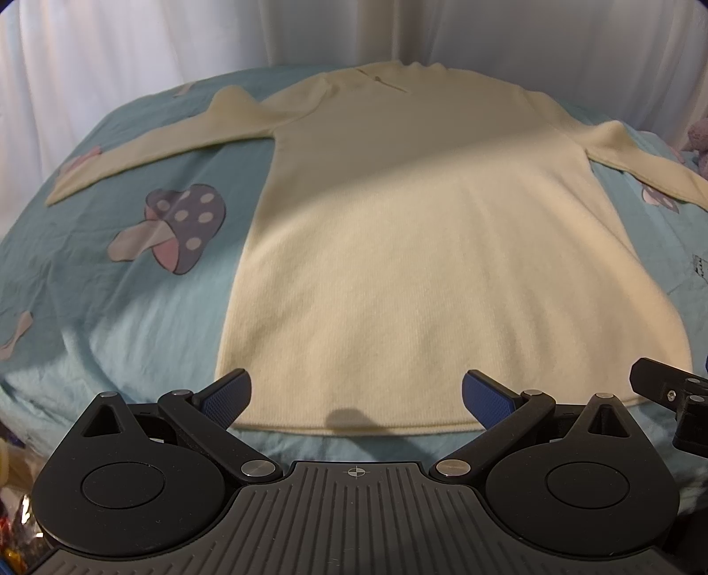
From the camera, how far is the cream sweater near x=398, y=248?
262 mm
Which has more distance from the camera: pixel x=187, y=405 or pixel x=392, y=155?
pixel x=392, y=155
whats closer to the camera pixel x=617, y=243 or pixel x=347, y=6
pixel x=617, y=243
